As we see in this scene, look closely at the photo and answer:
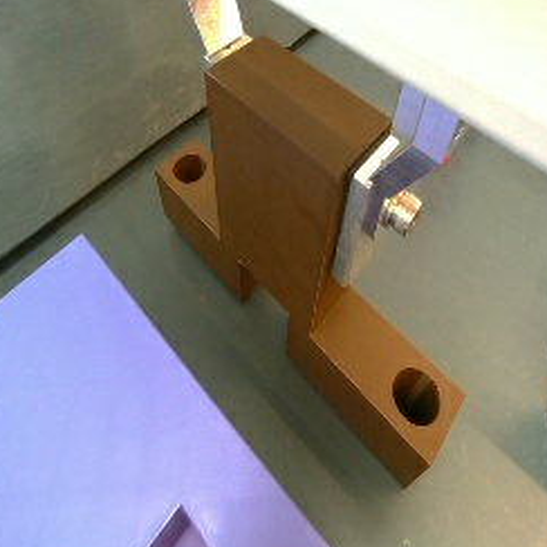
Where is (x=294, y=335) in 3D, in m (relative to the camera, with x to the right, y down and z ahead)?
(0.011, 0.024, 0.183)

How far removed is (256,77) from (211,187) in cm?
8.9

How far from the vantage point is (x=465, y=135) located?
11.08 inches

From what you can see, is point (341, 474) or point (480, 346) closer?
point (341, 474)

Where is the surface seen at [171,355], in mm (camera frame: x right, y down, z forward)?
(-37, 22, 127)

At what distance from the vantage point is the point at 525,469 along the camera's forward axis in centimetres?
16.2

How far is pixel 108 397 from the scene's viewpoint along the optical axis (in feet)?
0.391

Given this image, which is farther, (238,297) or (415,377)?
(238,297)

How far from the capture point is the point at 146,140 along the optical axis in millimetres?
258

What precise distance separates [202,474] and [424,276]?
0.162 m

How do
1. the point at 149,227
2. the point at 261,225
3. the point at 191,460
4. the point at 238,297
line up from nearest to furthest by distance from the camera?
the point at 191,460, the point at 261,225, the point at 238,297, the point at 149,227

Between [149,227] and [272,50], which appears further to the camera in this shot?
[149,227]

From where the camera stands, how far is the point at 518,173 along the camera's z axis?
260 millimetres

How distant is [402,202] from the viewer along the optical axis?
0.378ft

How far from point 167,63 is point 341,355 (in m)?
0.213

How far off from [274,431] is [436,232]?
0.477 ft

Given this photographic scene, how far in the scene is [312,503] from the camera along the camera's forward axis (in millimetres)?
155

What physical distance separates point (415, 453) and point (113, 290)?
0.138m

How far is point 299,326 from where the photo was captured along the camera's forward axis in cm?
17.4

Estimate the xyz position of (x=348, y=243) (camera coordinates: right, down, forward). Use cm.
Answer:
(2.8, -0.9, 13.3)

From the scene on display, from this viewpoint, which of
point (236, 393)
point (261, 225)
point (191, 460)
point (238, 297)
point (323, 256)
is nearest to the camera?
point (191, 460)

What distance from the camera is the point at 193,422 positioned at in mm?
116

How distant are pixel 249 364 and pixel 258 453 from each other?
0.035 metres
